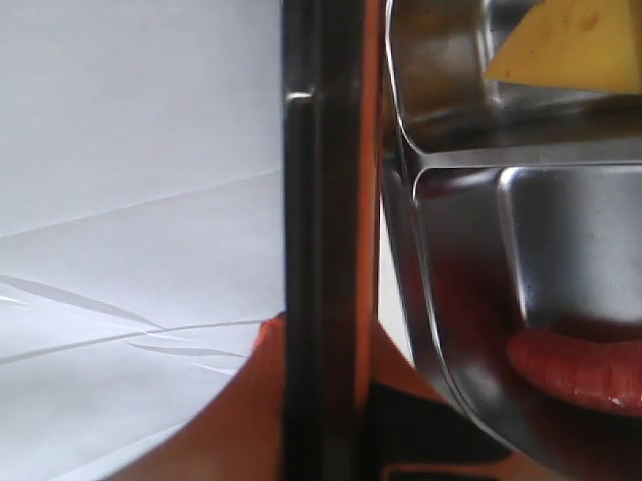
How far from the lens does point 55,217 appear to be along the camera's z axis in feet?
1.636

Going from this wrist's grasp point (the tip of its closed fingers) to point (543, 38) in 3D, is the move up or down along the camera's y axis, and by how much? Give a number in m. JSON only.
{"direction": "up", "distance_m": 0.089}

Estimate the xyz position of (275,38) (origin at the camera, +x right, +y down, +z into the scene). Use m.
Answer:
(-0.050, -0.202, 0.558)

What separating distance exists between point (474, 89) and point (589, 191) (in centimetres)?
7.0

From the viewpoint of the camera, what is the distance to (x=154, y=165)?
1.721 ft

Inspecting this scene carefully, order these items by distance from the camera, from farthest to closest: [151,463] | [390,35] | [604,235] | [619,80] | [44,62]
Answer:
[44,62]
[390,35]
[604,235]
[619,80]
[151,463]

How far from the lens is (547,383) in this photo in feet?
0.696

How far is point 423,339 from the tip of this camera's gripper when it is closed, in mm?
136

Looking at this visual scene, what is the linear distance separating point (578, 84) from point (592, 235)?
8.1cm

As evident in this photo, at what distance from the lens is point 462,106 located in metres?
0.234

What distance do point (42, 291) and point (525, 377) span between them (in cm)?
46.5

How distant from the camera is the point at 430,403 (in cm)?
7.8

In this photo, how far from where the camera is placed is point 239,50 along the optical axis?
0.544m

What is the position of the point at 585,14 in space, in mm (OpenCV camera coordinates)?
(76, -58, 142)

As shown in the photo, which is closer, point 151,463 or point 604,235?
point 151,463

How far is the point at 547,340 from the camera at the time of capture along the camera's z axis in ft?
0.725

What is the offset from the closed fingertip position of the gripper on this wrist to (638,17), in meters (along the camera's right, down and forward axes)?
(0.081, -0.084, 0.010)

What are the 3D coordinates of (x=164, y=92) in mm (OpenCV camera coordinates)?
(-163, -131, 520)

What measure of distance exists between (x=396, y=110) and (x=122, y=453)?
1.690ft

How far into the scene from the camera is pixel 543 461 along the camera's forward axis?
7.70 inches

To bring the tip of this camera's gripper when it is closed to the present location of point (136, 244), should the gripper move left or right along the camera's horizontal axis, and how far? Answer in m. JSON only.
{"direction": "left", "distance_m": 0.197}

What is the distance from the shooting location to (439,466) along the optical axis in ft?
0.199

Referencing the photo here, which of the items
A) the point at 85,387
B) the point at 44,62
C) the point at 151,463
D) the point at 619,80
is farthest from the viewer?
the point at 85,387

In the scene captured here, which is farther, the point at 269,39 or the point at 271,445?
the point at 269,39

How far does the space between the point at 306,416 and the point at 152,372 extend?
1.750 ft

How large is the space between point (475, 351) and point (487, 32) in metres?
0.151

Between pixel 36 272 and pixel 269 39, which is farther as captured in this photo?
pixel 269 39
